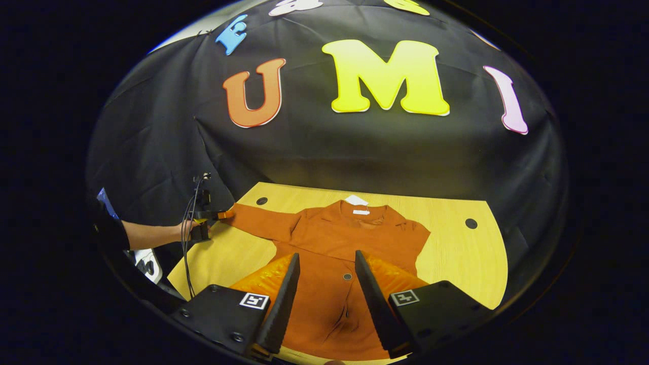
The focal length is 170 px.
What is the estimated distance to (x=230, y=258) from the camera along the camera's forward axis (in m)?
0.430

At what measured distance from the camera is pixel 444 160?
43.6 centimetres

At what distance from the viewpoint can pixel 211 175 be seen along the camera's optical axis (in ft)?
2.393

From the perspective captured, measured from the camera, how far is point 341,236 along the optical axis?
1.538ft

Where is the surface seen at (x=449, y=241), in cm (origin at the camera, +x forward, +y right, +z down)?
(38.0, 39.9, 19.7)

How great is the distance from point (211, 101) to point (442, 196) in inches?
41.87

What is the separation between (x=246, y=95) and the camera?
471 millimetres

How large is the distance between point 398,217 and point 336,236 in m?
0.221

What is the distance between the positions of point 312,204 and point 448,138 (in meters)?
0.568

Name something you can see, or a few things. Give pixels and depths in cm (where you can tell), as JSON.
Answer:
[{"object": "wooden table", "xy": [456, 253]}, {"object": "orange buttoned garment", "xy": [345, 243], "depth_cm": 44.3}]

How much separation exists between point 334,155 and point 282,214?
313mm

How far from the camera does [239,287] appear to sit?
77 mm

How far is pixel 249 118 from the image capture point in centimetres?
53.7

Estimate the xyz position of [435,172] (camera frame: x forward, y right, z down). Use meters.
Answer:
(0.480, 0.393, -0.057)

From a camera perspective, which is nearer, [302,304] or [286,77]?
[302,304]

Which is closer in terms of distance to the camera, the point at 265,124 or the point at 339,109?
the point at 339,109

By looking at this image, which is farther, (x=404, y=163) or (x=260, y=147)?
(x=260, y=147)

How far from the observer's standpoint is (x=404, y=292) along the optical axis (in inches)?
2.58
